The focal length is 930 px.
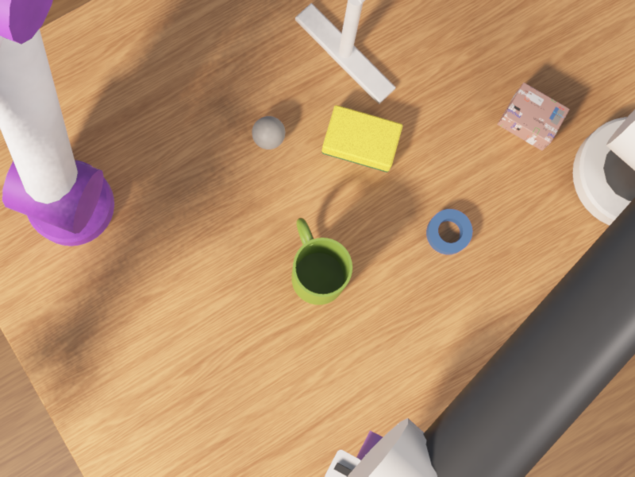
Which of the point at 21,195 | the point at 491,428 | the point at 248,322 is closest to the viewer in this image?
the point at 491,428

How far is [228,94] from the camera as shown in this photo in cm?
121.9

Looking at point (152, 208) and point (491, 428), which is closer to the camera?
point (491, 428)

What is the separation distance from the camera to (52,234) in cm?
114.5

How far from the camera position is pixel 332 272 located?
3.884ft

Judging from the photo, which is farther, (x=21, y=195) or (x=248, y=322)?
(x=248, y=322)

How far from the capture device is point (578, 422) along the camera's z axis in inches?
83.01

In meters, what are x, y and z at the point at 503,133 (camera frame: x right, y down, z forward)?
(0.246, -0.138, 1.227)

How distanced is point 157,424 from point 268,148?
372 mm

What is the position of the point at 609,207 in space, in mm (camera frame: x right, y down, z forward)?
(373, -39, 1181)

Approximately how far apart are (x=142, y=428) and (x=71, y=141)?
377 millimetres

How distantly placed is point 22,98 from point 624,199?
74.8 cm

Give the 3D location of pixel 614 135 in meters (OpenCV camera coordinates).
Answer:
(0.347, -0.120, 1.080)

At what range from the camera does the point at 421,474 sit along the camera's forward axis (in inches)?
28.64

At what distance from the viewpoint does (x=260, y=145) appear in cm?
118.2

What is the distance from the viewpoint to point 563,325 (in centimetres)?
73.2

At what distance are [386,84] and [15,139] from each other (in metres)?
0.505

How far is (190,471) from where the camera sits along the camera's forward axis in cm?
114.1

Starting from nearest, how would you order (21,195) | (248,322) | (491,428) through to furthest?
1. (491,428)
2. (21,195)
3. (248,322)

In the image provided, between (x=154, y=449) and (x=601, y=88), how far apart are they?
749mm

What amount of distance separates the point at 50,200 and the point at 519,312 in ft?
1.952

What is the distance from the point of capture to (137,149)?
1203mm
